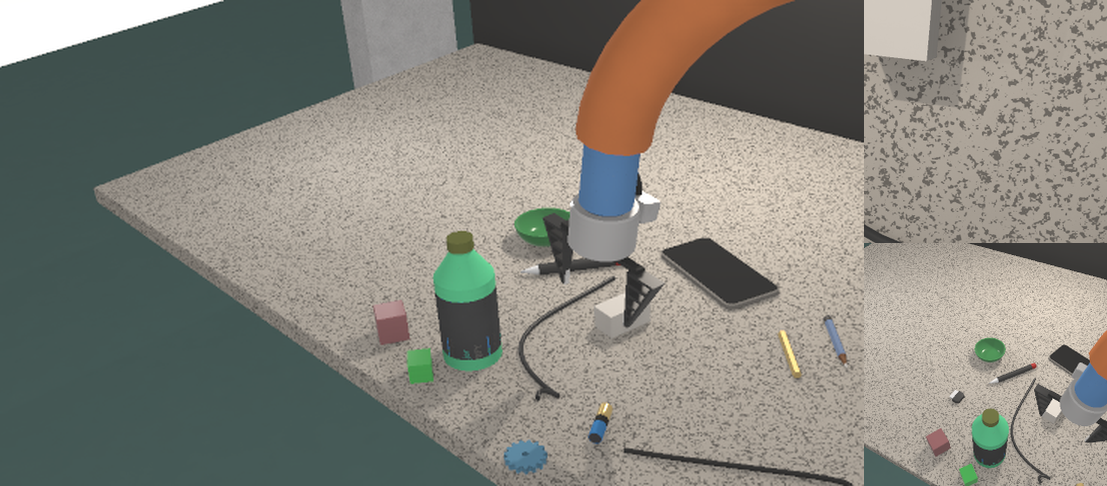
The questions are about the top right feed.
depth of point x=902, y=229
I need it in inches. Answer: Approx. 7.5in.
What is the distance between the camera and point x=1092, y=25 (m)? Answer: Approx. 0.162m.
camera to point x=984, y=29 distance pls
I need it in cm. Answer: Approx. 16.2cm.
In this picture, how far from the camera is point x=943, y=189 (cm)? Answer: Approx. 18.3cm.
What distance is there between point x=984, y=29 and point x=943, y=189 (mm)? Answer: Approx. 88mm.
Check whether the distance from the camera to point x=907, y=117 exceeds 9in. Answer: No.
